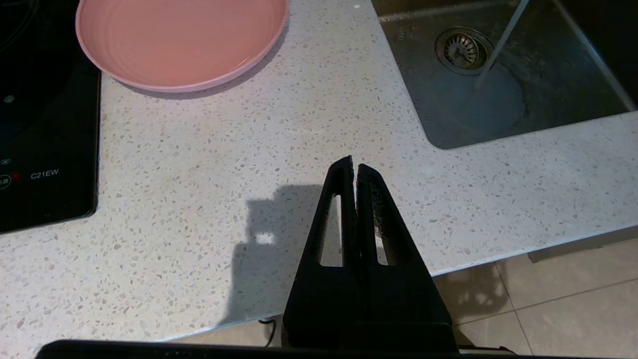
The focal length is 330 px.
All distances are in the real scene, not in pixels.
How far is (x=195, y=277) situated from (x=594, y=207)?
0.345 m

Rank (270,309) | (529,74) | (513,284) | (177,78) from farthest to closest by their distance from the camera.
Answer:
(513,284), (529,74), (177,78), (270,309)

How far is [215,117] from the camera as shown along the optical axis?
307 mm

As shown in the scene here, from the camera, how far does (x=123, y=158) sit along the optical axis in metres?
0.290

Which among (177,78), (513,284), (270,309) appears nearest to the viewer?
(270,309)

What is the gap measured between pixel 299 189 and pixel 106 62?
223 millimetres

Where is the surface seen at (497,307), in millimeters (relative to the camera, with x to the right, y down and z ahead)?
(547, 370, 999)

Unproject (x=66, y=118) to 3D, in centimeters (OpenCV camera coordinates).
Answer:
(-23.4, -6.3, 30.0)

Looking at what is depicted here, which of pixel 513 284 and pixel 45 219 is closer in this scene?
pixel 45 219

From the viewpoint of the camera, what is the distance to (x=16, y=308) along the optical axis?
0.245 metres

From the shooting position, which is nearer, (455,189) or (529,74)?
(455,189)

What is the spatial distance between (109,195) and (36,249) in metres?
0.066

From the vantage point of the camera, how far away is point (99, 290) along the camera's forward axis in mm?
251

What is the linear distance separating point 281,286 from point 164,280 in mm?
92

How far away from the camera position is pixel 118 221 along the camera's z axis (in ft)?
0.885

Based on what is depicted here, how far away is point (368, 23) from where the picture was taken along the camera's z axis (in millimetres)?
362

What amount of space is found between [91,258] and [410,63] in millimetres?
602

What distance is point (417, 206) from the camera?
0.918 feet

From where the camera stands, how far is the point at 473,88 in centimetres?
61.5

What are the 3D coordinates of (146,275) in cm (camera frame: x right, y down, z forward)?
(-13.5, 6.9, 25.5)

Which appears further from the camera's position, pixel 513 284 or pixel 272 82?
pixel 513 284

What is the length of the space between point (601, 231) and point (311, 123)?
0.882 ft

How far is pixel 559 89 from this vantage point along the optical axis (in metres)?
0.598
